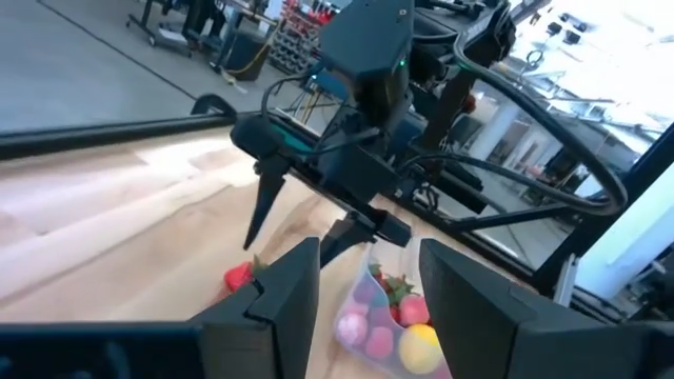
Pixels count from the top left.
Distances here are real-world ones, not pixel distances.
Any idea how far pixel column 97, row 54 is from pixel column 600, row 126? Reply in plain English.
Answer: Measured point to point, pixel column 97, row 54 and pixel column 600, row 126 are 4.46 metres apart.
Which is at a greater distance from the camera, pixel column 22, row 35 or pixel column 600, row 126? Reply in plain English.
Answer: Comparing pixel column 600, row 126 and pixel column 22, row 35, the more distant object is pixel column 600, row 126.
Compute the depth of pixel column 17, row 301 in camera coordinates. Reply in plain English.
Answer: From the viewpoint of this photo, pixel column 17, row 301 is 0.19 metres away.
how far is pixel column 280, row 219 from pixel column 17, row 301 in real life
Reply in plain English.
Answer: The distance from pixel column 17, row 301 to pixel column 280, row 219 is 0.23 metres.
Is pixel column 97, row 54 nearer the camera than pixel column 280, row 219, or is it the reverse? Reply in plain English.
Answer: Of the two, pixel column 97, row 54 and pixel column 280, row 219, the one nearest the camera is pixel column 280, row 219.
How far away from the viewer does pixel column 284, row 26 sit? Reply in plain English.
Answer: The camera sees pixel column 284, row 26 at a depth of 3.42 metres.
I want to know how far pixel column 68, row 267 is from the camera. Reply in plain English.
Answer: Looking through the camera, pixel column 68, row 267 is about 0.22 metres away.
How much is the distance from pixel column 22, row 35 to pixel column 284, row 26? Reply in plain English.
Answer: Measured in 3D, the distance from pixel column 22, row 35 to pixel column 284, row 26 is 2.07 metres.
